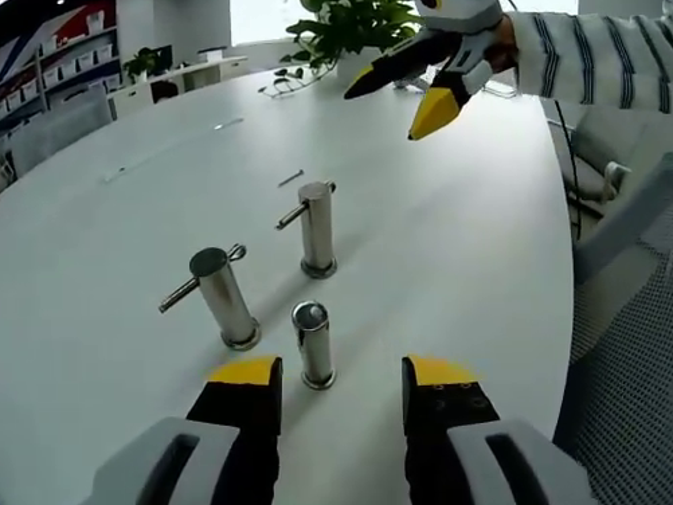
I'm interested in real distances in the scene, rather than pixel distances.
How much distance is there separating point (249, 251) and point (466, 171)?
11.18 inches

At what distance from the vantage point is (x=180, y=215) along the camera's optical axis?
258 millimetres

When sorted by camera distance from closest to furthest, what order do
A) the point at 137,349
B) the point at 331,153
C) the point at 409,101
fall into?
the point at 137,349 → the point at 331,153 → the point at 409,101

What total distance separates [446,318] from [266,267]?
13.3 cm

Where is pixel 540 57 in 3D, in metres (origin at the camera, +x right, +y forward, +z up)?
(0.190, 0.164, 0.176)

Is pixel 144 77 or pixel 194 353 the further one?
pixel 144 77

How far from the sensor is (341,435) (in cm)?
12.3

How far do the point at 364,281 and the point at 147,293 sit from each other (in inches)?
6.57

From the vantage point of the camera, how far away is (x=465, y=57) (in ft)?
0.56

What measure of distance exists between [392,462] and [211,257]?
0.13 m

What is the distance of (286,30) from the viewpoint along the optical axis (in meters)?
0.62

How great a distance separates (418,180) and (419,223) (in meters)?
0.08

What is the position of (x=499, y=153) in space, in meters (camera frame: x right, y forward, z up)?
(0.268, 0.392, 0.158)

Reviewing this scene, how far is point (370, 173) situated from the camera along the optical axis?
12.49 inches

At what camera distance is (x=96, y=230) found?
240 mm

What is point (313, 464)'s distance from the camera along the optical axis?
0.11m

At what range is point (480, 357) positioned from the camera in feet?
0.50

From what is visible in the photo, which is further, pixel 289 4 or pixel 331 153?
pixel 289 4

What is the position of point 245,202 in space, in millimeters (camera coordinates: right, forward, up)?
(-92, 274, 50)

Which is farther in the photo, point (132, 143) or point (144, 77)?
point (144, 77)

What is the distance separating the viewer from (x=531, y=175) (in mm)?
342

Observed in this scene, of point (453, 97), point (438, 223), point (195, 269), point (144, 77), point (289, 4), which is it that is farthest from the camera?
point (289, 4)

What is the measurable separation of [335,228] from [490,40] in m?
0.22
